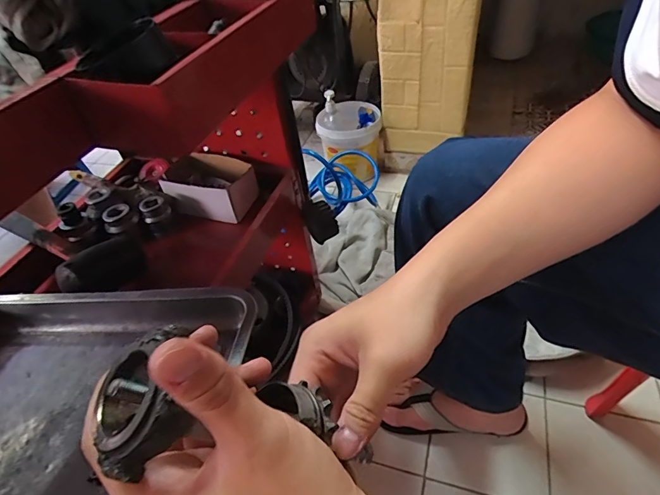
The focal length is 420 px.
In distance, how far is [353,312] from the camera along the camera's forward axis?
28.5 cm

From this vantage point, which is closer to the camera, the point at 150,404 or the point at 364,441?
the point at 150,404

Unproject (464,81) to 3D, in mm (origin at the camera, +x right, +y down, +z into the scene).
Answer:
(360, -444, 1116)

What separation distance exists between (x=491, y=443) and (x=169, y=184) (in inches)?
28.35

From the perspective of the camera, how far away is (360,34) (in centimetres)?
134.4

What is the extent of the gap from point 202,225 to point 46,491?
0.42m

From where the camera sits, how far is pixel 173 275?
661 mm

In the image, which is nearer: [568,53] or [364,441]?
[364,441]

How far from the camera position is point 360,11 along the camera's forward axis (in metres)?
1.28

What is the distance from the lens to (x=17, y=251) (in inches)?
24.24

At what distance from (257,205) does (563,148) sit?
1.732 ft

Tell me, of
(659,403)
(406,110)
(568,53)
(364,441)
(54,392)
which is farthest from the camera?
(568,53)

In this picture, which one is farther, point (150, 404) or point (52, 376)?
point (52, 376)

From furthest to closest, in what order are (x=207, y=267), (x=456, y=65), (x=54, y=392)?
(x=456, y=65), (x=207, y=267), (x=54, y=392)

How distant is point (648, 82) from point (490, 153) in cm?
14.5

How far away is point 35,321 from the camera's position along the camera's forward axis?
511mm

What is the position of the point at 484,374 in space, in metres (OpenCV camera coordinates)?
(0.232, 0.191, 0.628)

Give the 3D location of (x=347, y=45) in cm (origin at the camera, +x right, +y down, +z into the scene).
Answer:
(5.3, -61.7, 127.4)

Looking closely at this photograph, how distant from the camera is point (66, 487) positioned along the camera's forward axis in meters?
0.38

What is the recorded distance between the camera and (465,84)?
1.12 metres

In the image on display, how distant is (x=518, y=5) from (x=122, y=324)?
183.5 centimetres

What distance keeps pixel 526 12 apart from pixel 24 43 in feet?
5.97

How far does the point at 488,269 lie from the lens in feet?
1.01
